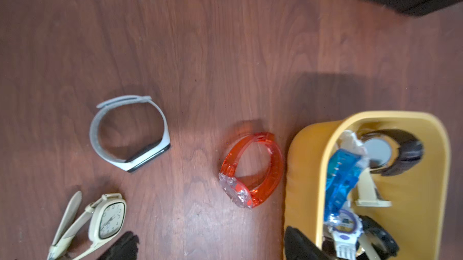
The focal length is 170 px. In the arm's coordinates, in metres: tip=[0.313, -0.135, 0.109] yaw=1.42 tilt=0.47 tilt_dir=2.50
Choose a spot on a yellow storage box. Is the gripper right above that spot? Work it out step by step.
Yellow storage box: at (415, 189)
Going straight down, the gripper lands at: (193, 178)
Offset right in the image: about 0.249 m
Offset up in the image: about -0.016 m
Image right, in the arm's axes = (cos(yaw), sin(yaw)) = (cos(1.42), sin(1.42)) = (0.150, 0.989)
Image up, in the arm's axes = (-sin(yaw), cos(yaw)) = (-0.989, 0.150)
Move = offset right * image right + offset up * image up = 0.249 * (0.150, 0.989) + (-0.016) * (-0.989, 0.150) = (0.053, 0.244) m
New position = tip + move = (0.313, -0.135) + (0.053, 0.244) = (0.366, 0.109) m
Length of the move = sqrt(0.053^2 + 0.244^2) = 0.250 m
Lined up (within 0.02 m)? 0.250 >= 0.02, so no
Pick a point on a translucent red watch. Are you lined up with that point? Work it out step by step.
Translucent red watch: at (246, 198)
Going straight down, the gripper lands at: (193, 178)
Offset right in the image: about 0.047 m
Offset up in the image: about -0.012 m
Image right, in the arm's axes = (cos(yaw), sin(yaw)) = (cos(1.42), sin(1.42)) = (0.150, 0.989)
Image up, in the arm's axes = (-sin(yaw), cos(yaw)) = (-0.989, 0.150)
Move = offset right * image right + offset up * image up = 0.047 * (0.150, 0.989) + (-0.012) * (-0.989, 0.150) = (0.019, 0.045) m
New position = tip + move = (0.313, -0.135) + (0.019, 0.045) = (0.332, -0.090) m
Length of the move = sqrt(0.019^2 + 0.045^2) = 0.049 m
Lined up (within 0.02 m)? 0.049 >= 0.02, so no
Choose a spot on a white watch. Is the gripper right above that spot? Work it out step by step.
White watch: at (106, 211)
Going straight down, the gripper lands at: (193, 178)
Offset right in the image: about -0.079 m
Offset up in the image: about -0.015 m
Image right, in the arm's axes = (cos(yaw), sin(yaw)) = (cos(1.42), sin(1.42)) = (0.150, 0.989)
Image up, in the arm's axes = (-sin(yaw), cos(yaw)) = (-0.989, 0.150)
Move = offset right * image right + offset up * image up = -0.079 * (0.150, 0.989) + (-0.015) * (-0.989, 0.150) = (0.003, -0.080) m
New position = tip + move = (0.313, -0.135) + (0.003, -0.080) = (0.316, -0.215) m
Length of the move = sqrt(0.003^2 + (-0.080)^2) = 0.080 m
Lined up (within 0.02 m)? 0.080 >= 0.02, so no
